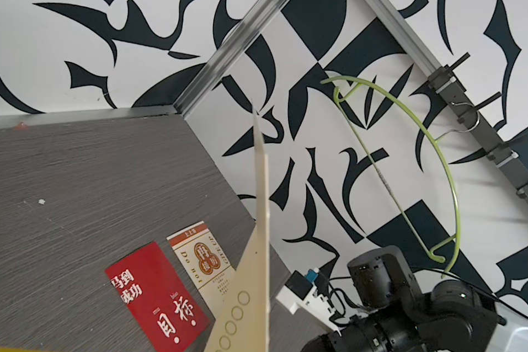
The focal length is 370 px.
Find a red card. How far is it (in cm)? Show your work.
Location: (169, 315)
Opposite edges: (130, 255), (189, 345)
Span in pixels = √((189 - 130)² + (345 - 255)²) = 108 px
Real span ≈ 14.3 cm
Depth = focal length × real span / span in pixels = 370 × 14.3 / 108 = 49.0 cm
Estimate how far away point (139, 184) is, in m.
0.624
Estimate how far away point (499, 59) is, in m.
0.628
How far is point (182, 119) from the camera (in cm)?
84.5
